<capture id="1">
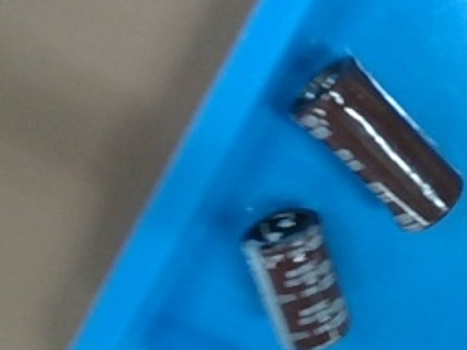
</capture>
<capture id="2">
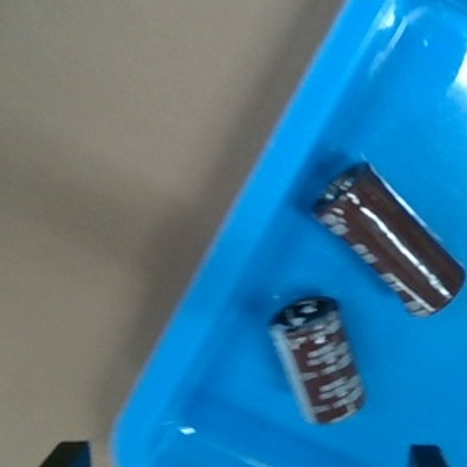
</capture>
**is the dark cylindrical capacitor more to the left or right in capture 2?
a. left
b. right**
b. right

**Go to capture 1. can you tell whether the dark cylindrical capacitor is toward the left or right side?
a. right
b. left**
a. right

